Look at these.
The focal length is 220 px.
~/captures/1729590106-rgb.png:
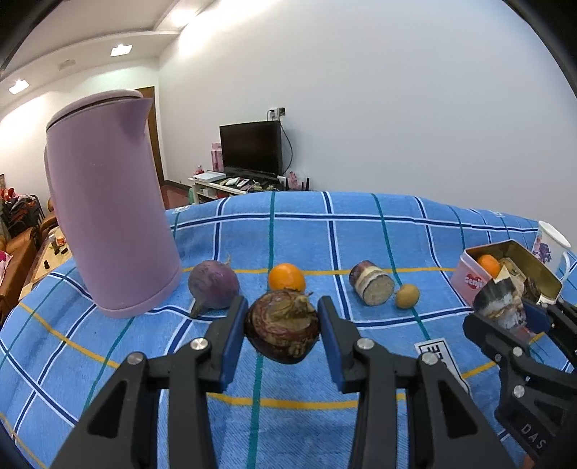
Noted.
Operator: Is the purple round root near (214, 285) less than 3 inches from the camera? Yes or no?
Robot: no
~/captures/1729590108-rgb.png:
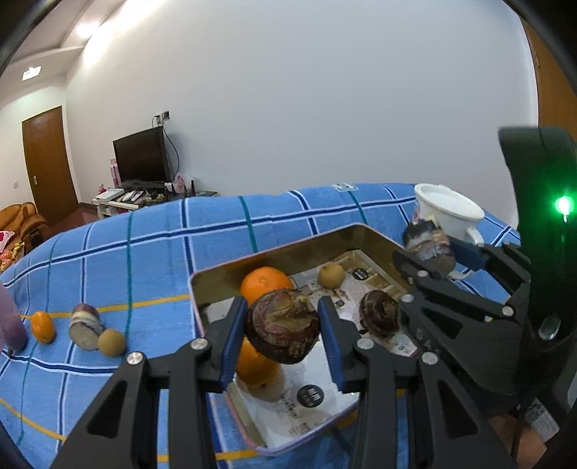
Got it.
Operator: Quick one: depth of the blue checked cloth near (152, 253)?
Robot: 9.0 inches
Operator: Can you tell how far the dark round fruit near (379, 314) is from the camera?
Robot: 6.2 inches
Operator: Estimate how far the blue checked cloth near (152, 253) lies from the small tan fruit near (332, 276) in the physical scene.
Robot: 8.1 inches
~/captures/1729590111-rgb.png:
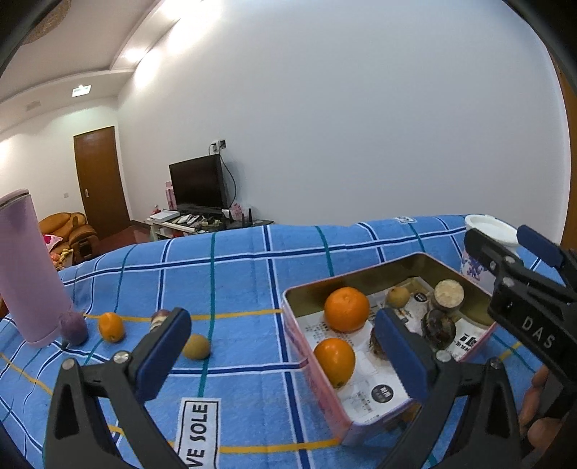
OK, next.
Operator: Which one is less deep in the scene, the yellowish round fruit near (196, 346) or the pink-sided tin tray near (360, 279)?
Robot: the yellowish round fruit
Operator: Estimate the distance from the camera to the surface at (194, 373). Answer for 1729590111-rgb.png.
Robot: 6.9 inches
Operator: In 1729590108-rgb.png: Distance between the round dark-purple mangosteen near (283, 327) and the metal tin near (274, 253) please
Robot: 4.5 inches
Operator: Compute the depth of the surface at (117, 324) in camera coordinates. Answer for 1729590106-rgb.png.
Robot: 7.2 inches
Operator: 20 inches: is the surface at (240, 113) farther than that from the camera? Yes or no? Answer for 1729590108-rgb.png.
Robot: yes
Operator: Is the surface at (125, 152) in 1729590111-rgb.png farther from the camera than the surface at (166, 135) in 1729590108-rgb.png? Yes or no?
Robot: yes
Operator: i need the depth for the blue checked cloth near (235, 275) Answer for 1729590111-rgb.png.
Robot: 11.1 inches
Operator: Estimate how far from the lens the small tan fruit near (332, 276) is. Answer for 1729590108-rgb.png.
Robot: 8.5 inches
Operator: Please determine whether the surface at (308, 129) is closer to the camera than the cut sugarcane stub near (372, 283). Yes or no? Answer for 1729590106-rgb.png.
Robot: no
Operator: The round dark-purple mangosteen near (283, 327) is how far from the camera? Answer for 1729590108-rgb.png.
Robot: 3.9 inches
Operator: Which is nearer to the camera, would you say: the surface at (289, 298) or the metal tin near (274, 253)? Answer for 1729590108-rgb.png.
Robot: the surface at (289, 298)
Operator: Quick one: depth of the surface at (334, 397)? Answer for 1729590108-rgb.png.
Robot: 5.1 inches
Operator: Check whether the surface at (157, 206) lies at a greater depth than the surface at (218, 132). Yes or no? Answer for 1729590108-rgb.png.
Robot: no
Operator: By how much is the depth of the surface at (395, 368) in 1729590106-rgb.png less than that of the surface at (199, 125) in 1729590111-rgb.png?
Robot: 64.0 inches
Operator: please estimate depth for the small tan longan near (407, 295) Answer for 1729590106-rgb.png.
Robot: 7.6 inches
